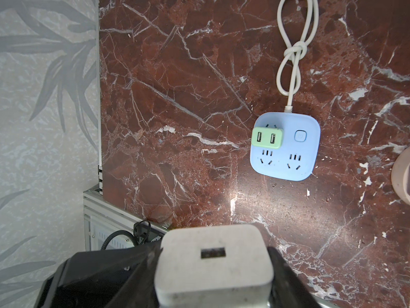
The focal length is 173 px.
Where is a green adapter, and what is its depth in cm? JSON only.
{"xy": [267, 137], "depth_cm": 23.8}
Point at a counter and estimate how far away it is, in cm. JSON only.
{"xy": [185, 80], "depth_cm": 35.5}
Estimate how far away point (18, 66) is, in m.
0.37
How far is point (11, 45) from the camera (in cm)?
35.6
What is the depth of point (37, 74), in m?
0.40
